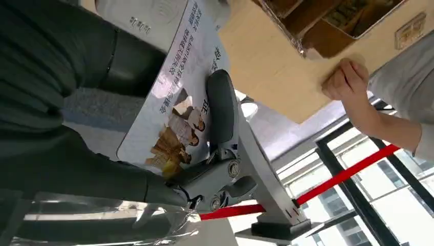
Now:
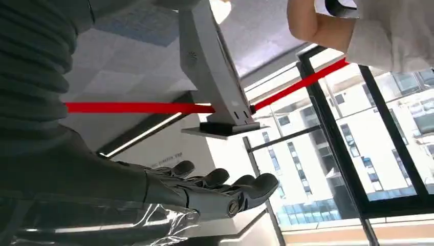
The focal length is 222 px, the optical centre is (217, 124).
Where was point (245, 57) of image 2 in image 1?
[266, 147]
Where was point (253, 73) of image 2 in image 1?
[274, 160]
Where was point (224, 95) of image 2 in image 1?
[273, 193]
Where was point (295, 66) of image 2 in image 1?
[315, 151]
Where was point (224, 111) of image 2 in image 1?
[278, 211]
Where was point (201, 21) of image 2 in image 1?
[239, 125]
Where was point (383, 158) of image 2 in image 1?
out of view
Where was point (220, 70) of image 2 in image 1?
[263, 168]
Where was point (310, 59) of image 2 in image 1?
[328, 144]
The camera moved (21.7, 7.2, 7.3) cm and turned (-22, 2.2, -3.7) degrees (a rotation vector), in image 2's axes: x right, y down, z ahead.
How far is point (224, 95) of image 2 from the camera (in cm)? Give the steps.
Match in image 1: (273, 193)
Lens distortion: small
Without the rotation = (273, 193) rotated by (22, -2.2, 3.7) degrees = (260, 108)
Shift in x = 260 - 224 = 36 px
Pixels from centre = 260 - 217 = 43 px
Depth = (focal length * move right - pixels from centre * move ahead) / shift = (222 * 21.7 - 43 * 7.3) / 36 = (4817.4 - 313.9) / 36 = 4503.5 / 36 = 125.1 cm
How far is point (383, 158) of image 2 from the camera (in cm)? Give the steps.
Match in image 1: out of view, so can't triangulate
Depth ~ 283.9 cm
